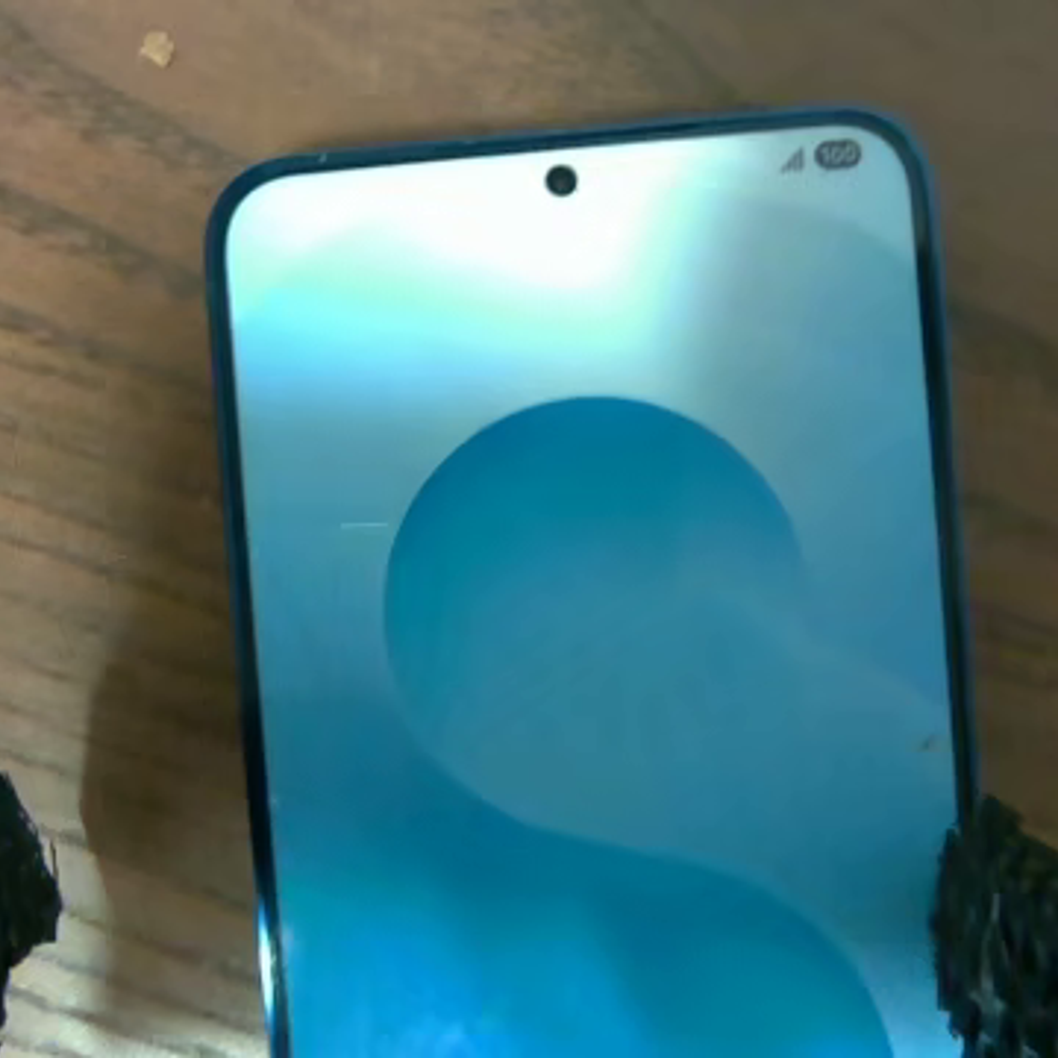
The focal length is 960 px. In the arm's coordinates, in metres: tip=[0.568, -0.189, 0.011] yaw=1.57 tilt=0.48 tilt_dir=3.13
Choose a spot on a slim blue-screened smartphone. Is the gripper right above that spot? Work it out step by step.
Slim blue-screened smartphone: at (583, 371)
Going straight down, the gripper lands at: (479, 858)
Error right in the image ≈ 0.010 m
Error up in the image ≈ 0.051 m
Image right, in the arm's axes = (cos(yaw), sin(yaw)) = (cos(1.57), sin(1.57)) = (0.001, 1.000)
Image up, in the arm's axes = (-sin(yaw), cos(yaw)) = (-1.000, 0.001)
Move = error right * image right + error up * image up = 0.010 * (0.001, 1.000) + 0.051 * (-1.000, 0.001) = (-0.051, 0.010) m
Goal = tip + move = (0.568, -0.189) + (-0.051, 0.010) = (0.517, -0.179) m
Distance to move = sqrt((-0.051)^2 + 0.010^2) = 0.052 m
Lined up (within 0.02 m)? 0.052 >= 0.02, so no
